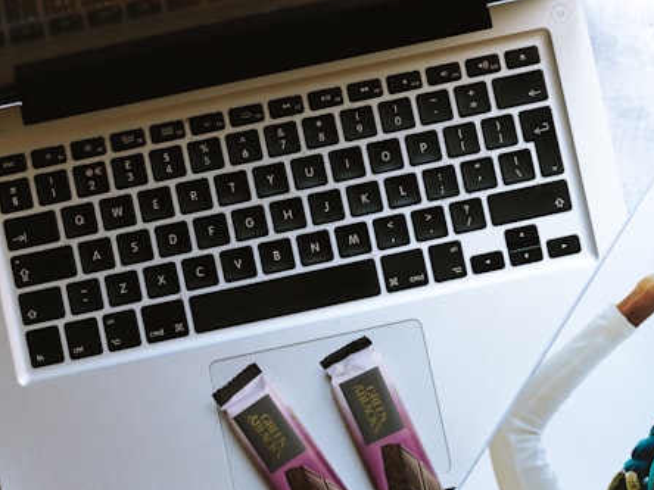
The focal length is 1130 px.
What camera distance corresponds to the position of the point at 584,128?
0.66 metres

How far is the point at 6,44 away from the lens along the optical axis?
680mm

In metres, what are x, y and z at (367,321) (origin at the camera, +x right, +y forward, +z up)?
(0.02, 0.67, -0.05)

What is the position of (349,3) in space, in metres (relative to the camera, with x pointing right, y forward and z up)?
(0.01, 0.67, 0.14)

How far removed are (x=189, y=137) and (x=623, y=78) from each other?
0.27 metres

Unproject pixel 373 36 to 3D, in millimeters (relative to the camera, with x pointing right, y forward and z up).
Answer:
(29, 684, 125)

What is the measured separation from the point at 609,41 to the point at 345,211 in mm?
197

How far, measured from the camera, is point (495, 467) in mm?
661

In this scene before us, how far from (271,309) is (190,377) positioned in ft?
0.21

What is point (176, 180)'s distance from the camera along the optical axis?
700 mm

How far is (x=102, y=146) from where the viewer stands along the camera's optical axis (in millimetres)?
709

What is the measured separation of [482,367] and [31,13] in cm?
32

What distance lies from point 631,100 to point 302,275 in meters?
0.23

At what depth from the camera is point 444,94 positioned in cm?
68

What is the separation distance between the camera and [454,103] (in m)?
0.68

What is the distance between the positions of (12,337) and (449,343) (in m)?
0.26

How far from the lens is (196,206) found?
0.69 metres

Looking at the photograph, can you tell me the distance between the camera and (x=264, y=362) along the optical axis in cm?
68
